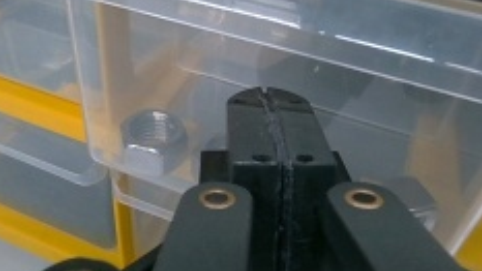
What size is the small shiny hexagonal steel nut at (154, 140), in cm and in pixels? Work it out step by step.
Actual size: about 2.2 cm
Endpoints: (154, 110), (154, 174)
Size in pixels = 174 - 110 = 64 px
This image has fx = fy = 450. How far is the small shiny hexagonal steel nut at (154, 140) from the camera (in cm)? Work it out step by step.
Depth = focal length * actual size / size in pixels = 450 * 2.2 / 64 = 15.5 cm
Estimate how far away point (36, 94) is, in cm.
17.5
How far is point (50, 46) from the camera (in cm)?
16.3
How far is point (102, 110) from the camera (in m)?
0.147
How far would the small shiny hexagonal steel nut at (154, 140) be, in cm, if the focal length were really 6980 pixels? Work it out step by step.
Depth = focal length * actual size / size in pixels = 6980 * 2.2 / 64 = 239.9 cm
